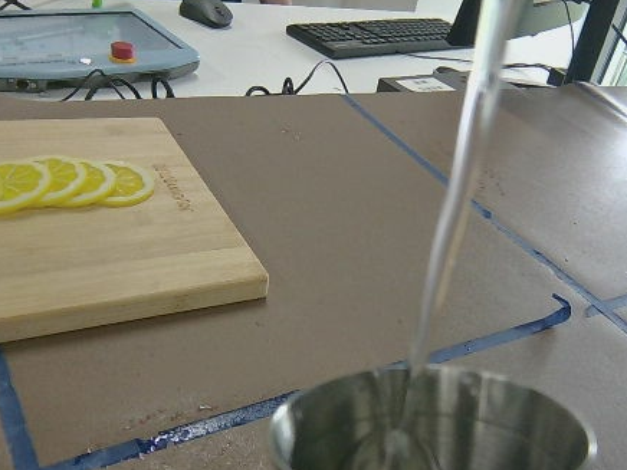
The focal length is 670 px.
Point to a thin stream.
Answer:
[455,227]

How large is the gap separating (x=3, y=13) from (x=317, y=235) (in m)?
0.73

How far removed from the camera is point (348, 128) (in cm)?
69.1

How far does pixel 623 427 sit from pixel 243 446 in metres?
0.23

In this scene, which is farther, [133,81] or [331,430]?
[133,81]

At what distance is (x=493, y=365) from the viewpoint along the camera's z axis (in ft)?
1.35

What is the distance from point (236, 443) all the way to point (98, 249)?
0.16 m

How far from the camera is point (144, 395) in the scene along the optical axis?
348mm

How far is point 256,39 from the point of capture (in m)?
1.22

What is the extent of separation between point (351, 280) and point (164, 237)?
12.8 centimetres

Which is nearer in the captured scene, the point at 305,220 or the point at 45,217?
the point at 45,217

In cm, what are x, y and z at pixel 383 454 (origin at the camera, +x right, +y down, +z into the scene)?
(1.4, 4.4, 13.1)

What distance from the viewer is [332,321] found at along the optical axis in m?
0.42

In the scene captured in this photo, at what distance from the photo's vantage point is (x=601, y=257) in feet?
1.81

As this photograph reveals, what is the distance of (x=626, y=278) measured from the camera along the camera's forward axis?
20.92 inches

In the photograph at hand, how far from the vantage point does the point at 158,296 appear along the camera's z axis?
15.53 inches

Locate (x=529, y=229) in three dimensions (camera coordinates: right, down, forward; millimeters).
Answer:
(189, -5, 575)

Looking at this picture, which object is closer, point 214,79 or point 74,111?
point 74,111
